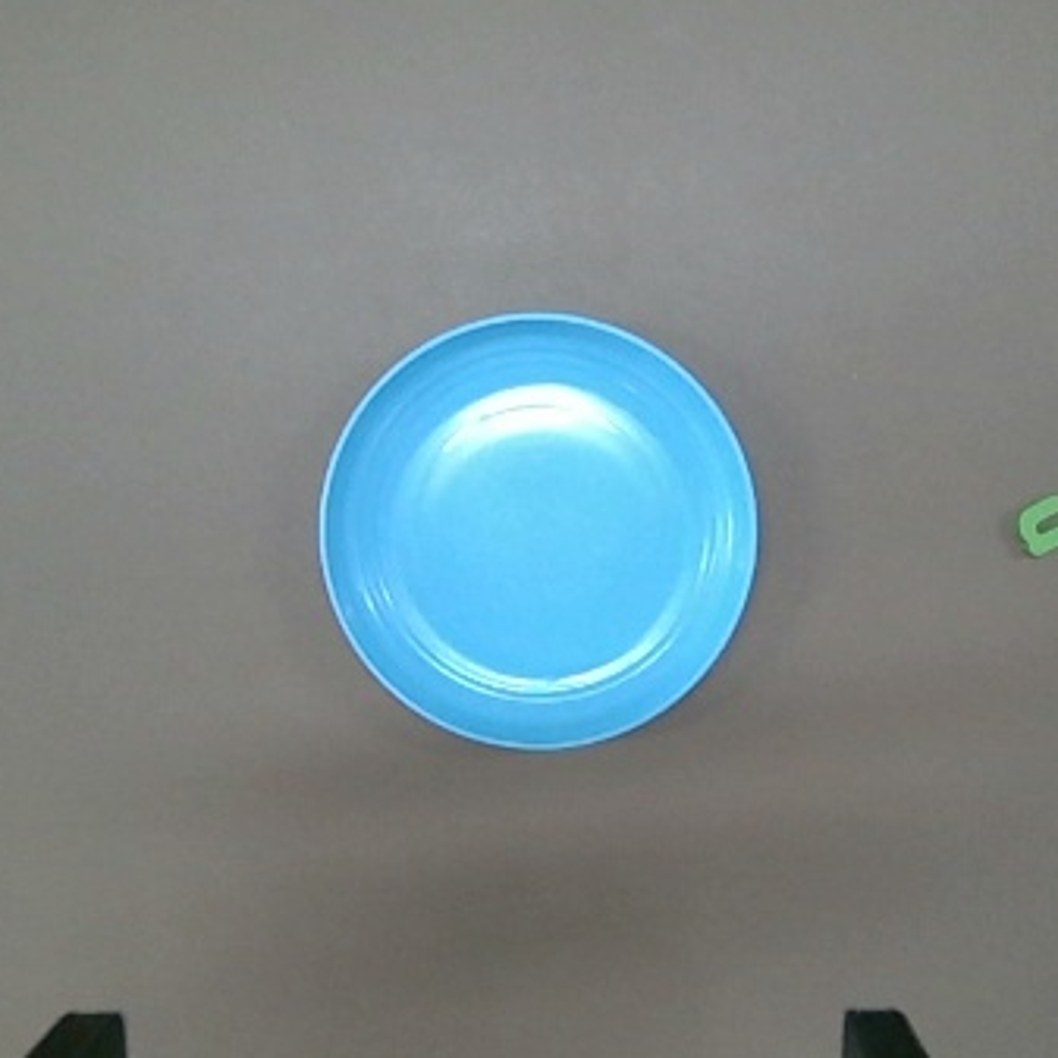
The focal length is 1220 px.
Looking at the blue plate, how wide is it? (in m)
0.196 meters
